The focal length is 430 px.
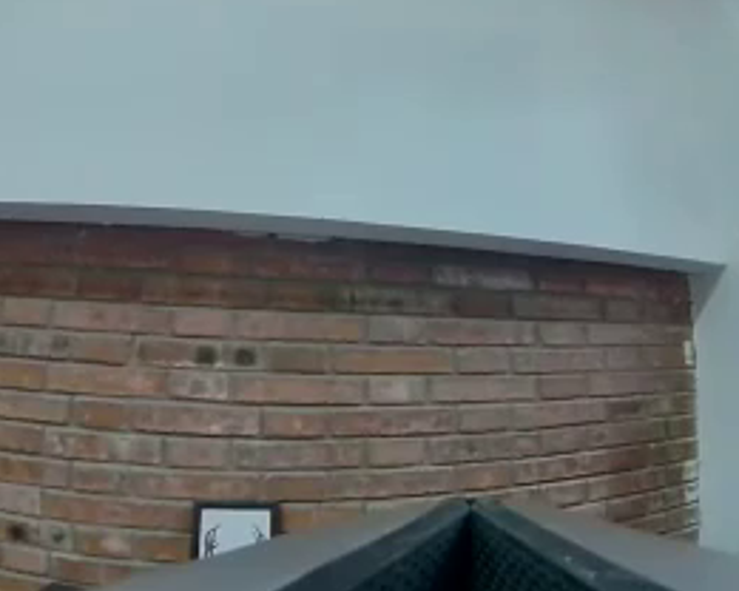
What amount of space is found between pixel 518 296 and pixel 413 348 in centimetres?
25.2

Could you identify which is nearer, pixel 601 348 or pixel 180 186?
pixel 180 186

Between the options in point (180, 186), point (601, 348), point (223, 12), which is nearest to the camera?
point (180, 186)

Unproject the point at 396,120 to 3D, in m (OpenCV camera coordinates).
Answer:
(0.042, -0.316, 0.741)

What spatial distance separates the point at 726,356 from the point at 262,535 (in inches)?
41.95

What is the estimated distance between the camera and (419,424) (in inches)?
30.99

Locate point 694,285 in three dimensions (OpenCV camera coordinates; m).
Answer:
(0.830, -0.027, 0.899)

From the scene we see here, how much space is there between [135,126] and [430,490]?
0.84 metres

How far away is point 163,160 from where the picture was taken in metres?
0.68

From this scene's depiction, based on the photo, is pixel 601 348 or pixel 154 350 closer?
pixel 154 350

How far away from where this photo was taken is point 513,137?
0.76 metres

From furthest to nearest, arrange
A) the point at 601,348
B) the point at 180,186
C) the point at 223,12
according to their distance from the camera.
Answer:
the point at 601,348, the point at 223,12, the point at 180,186

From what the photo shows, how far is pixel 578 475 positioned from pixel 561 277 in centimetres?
44.2

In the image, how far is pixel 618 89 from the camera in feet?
2.71

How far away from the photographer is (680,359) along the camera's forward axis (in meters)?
0.88

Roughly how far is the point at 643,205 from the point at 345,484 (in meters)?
0.83

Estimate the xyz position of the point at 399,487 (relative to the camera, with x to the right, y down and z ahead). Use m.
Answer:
(0.047, 0.360, 0.761)

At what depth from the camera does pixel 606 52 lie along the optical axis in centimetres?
84.5

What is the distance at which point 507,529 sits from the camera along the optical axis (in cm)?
8.8

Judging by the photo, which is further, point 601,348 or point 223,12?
point 601,348

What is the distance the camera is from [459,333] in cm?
82.9

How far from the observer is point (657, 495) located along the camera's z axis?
0.81 meters

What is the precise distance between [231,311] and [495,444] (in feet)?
1.86
